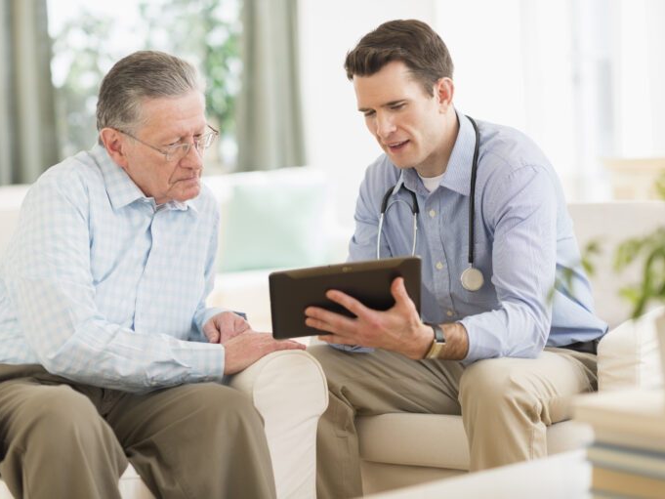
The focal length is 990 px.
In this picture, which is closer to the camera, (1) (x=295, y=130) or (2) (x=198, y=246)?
(2) (x=198, y=246)

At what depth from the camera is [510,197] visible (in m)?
2.27

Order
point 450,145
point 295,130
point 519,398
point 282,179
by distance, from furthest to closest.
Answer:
1. point 295,130
2. point 282,179
3. point 450,145
4. point 519,398

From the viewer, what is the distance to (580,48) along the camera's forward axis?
18.0 ft

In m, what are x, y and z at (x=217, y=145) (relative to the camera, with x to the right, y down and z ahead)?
(-0.71, -0.65, 6.12)

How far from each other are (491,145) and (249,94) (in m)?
3.85

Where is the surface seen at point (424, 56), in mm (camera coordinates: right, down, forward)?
(228, -481, 2456)

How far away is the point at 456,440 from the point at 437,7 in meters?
4.29

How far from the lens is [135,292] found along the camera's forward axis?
7.16ft

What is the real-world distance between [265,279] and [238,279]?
0.12 meters

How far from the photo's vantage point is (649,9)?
194 inches

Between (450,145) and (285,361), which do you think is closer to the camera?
(285,361)

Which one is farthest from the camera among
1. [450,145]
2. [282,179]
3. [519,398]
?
[282,179]

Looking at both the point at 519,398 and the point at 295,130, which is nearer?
the point at 519,398

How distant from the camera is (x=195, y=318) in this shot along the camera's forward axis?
235 cm

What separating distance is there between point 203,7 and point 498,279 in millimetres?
4185

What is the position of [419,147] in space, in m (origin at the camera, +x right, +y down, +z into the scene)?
(0.21, -0.25, 2.42)

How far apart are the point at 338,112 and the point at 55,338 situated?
4531 mm

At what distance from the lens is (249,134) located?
608cm

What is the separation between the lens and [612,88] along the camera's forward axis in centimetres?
534

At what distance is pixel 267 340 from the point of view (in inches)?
84.9

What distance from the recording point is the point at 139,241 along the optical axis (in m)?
2.21

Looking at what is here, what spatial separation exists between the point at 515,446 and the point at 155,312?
2.73ft
